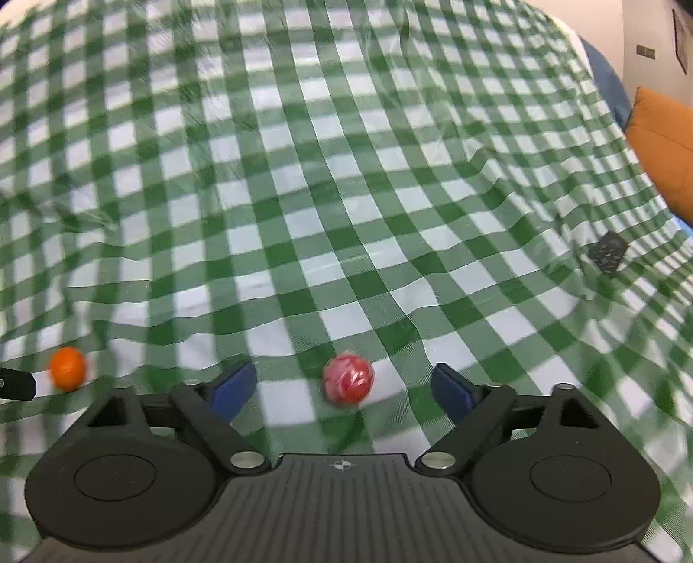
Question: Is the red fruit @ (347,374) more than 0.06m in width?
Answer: nope

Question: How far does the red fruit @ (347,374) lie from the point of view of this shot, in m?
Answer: Around 0.180m.

